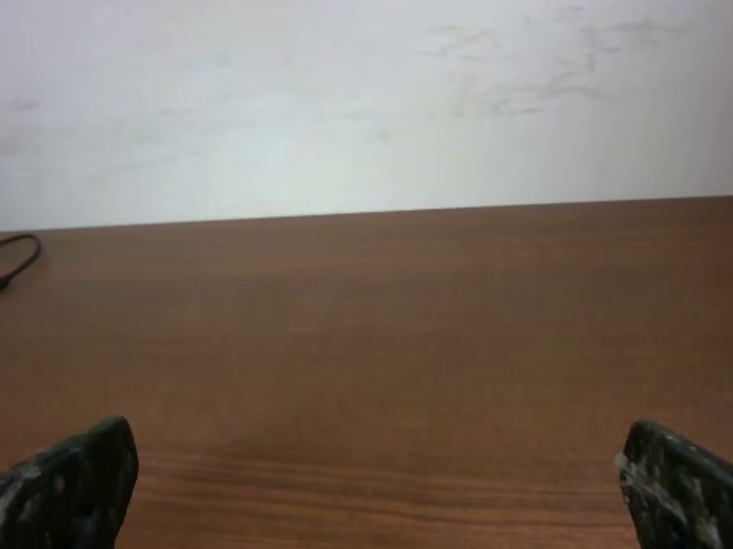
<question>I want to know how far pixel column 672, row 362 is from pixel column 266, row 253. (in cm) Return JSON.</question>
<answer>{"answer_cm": 40.9}</answer>
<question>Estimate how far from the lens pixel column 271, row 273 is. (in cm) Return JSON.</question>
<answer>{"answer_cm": 52.7}</answer>
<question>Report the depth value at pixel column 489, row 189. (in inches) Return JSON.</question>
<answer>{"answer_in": 23.6}</answer>
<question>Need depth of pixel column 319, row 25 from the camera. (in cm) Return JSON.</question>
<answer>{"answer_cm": 53.4}</answer>
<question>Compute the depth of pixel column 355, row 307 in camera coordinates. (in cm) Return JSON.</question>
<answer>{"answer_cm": 45.2}</answer>
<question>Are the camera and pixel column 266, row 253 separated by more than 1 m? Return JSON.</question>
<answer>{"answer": false}</answer>
